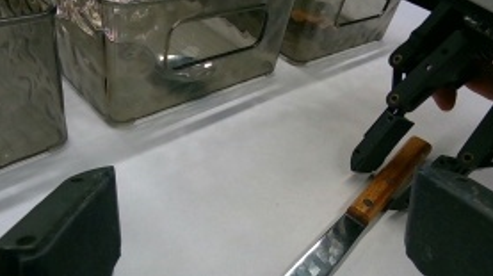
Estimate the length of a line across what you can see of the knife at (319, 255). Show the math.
Physical size ~ 1.6 cm
Opposite edges: (310, 247), (336, 269)
Apparent size = sqrt((336 - 310)**2 + (269 - 247)**2) = 34 px
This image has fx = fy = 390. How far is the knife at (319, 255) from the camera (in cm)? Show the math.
Distance = focal length * physical size / apparent size = 390 * 1.6 / 34 = 18.4 cm
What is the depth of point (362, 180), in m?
0.237
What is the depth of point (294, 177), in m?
0.229
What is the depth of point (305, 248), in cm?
19.1
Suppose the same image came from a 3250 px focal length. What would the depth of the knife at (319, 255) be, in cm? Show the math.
Distance = focal length * physical size / apparent size = 3250 * 1.6 / 34 = 152.9 cm
